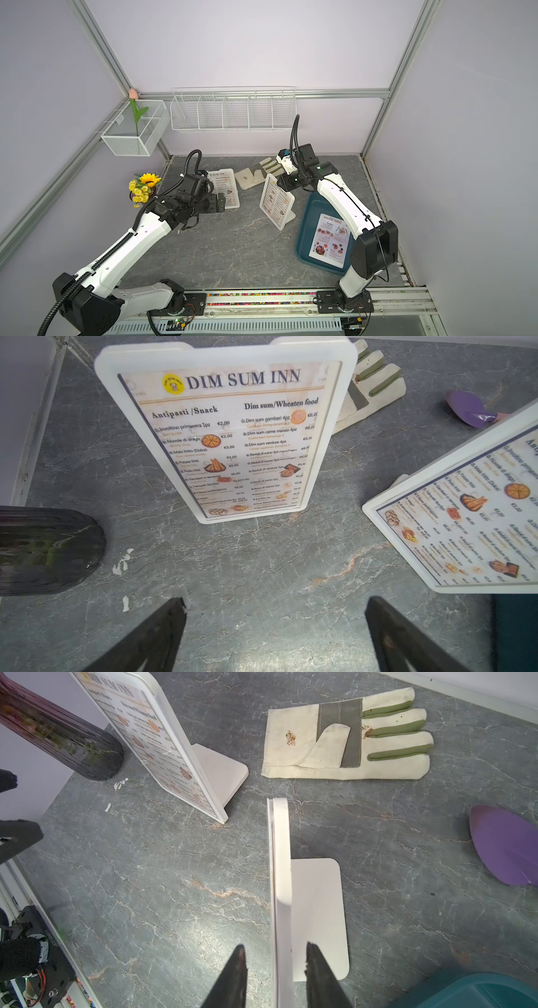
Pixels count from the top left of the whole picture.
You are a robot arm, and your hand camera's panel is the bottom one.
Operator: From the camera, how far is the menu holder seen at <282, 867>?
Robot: About 0.116 m.
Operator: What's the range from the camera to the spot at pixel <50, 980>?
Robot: About 0.388 m.
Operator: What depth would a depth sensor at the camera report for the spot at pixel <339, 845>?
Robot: About 0.307 m.
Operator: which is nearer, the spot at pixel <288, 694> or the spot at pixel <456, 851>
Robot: The spot at pixel <456, 851>.
